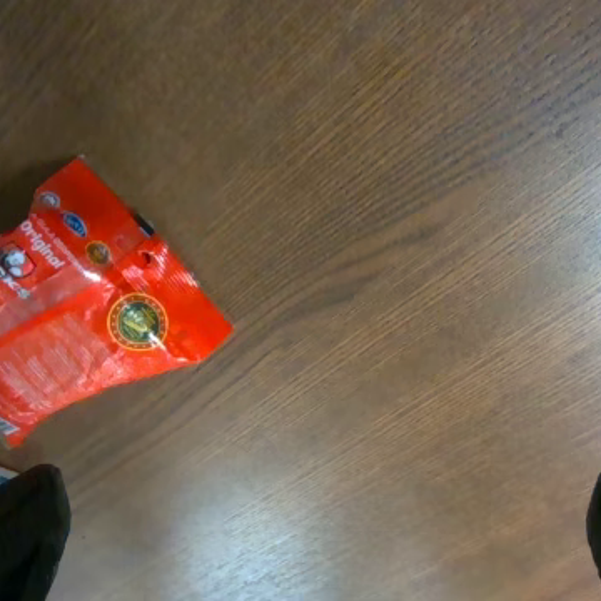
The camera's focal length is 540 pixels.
(1) If the camera had to dodge the red foil snack bag at x=69, y=311, which way should it dodge, left or right?
Solution: Right.
(2) Does the red foil snack bag at x=69, y=311 appear somewhere other than left of the photo's centre?
Solution: No.
